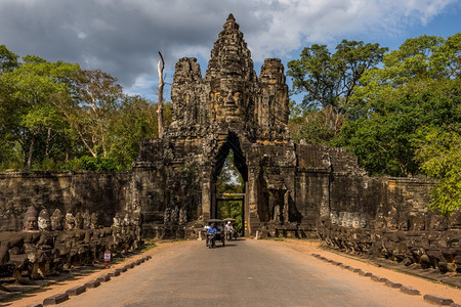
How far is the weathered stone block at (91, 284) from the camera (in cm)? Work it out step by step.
Edge pixels: (85, 286), (100, 282)
True size ≈ 36.1 cm
Size in pixels = √((100 − 85)² + (286 − 282)²) = 16 px
Focal length ≈ 460 px
Distance = focal length × true size / size in pixels = 460 × 36.1 / 16 = 1037.9 cm
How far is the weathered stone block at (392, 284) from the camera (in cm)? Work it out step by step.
Edge pixels: (384, 282), (400, 286)
True size ≈ 37.9 cm
Size in pixels = √((400 − 384)² + (286 − 282)²) = 16 px
Distance = focal length × true size / size in pixels = 460 × 37.9 / 16 = 1089.6 cm
